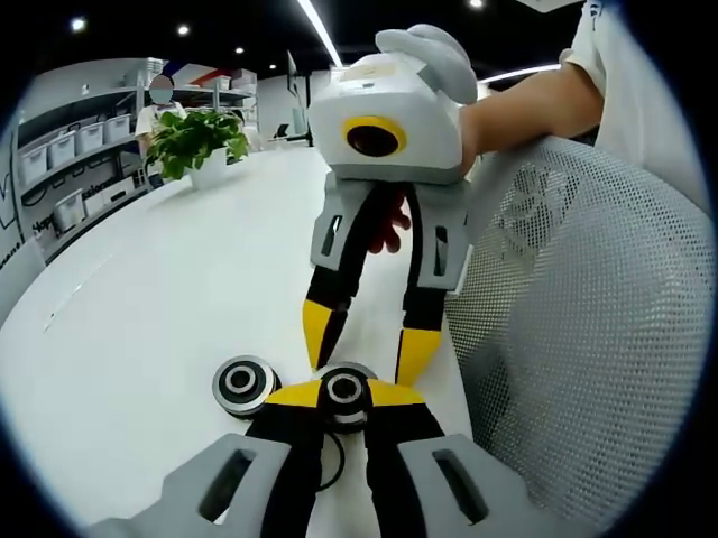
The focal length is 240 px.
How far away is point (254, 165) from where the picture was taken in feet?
3.268

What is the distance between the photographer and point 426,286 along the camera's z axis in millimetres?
124

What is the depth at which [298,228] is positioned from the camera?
34.3 cm

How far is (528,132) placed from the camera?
0.155 m

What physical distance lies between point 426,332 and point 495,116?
206 millimetres

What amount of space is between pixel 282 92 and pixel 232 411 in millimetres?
5794

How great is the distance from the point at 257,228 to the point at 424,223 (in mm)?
296

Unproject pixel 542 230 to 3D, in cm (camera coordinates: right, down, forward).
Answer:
(15.7, -3.5, 14.9)

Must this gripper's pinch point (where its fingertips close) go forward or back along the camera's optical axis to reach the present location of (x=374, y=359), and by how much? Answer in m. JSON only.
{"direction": "forward", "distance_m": 0.044}

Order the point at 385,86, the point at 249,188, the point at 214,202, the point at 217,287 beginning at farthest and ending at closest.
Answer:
the point at 249,188 > the point at 214,202 > the point at 217,287 > the point at 385,86

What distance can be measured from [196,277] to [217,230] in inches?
5.62

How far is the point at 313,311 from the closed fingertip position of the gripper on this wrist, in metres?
0.055

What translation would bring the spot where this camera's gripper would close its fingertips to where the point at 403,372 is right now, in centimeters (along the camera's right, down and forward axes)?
(2.5, -0.1, 1.0)

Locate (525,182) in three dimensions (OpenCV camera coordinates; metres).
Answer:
(0.165, -0.087, 0.172)

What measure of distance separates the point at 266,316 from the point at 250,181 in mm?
630

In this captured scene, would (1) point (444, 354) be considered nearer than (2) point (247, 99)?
Yes

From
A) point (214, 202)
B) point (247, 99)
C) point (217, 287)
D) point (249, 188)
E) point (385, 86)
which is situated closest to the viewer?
point (385, 86)

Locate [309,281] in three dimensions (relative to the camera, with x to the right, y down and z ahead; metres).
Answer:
(-0.045, 0.009, 0.234)

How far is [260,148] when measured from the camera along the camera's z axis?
172.6 centimetres

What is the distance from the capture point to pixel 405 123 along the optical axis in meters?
0.081

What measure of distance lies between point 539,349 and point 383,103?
0.177 metres

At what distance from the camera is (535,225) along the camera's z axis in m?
0.157

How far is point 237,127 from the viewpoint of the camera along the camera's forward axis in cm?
60.4

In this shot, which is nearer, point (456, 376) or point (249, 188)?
point (456, 376)

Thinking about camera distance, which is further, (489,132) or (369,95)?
(489,132)

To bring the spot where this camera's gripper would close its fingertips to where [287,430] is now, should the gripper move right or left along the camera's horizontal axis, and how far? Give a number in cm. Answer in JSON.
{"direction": "left", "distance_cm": 2.6}

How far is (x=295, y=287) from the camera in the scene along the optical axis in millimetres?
226
